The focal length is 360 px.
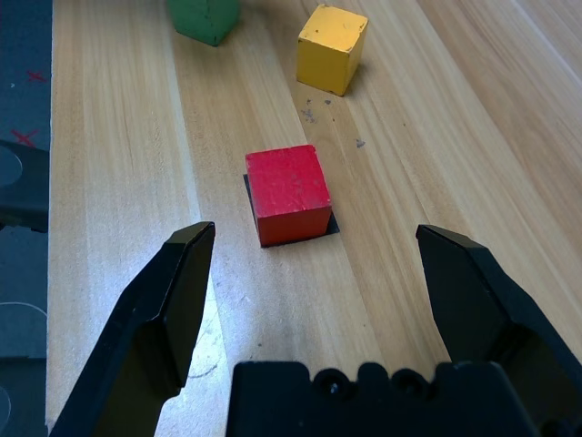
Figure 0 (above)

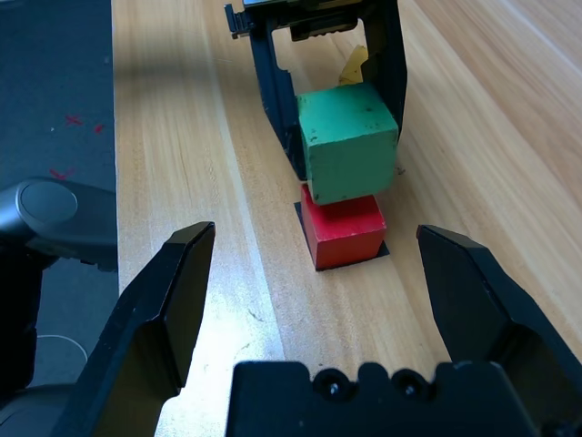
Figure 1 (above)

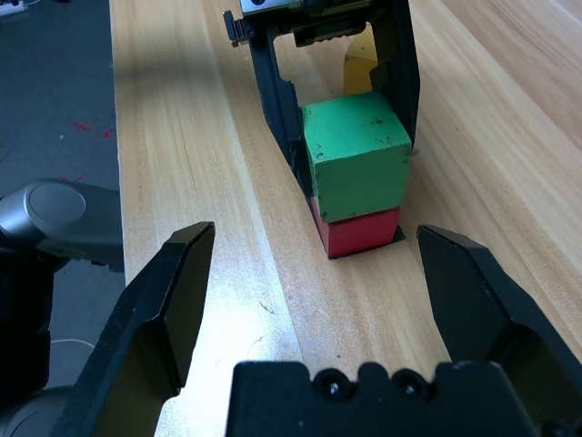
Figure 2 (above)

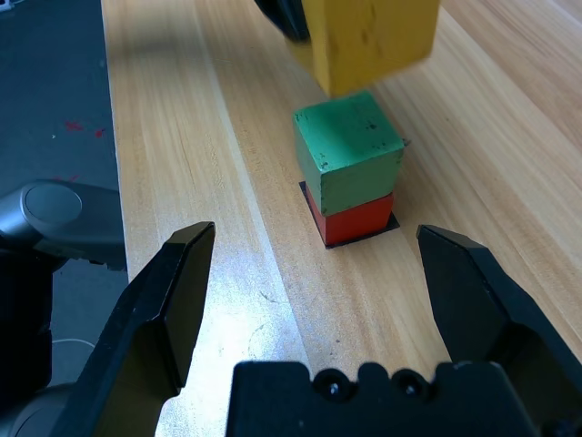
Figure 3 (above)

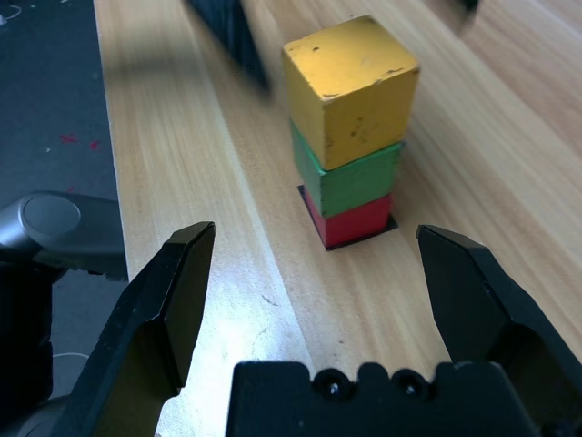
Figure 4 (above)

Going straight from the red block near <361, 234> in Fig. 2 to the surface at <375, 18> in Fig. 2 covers 11 centimetres.
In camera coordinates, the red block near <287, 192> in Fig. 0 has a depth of 18 centimetres.
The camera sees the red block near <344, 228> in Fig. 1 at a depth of 20 centimetres.
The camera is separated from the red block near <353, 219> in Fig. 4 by 20 centimetres.
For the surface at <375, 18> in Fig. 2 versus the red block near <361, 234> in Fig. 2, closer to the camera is the surface at <375, 18> in Fig. 2.
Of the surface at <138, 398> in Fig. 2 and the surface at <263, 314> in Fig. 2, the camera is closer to the surface at <138, 398> in Fig. 2.
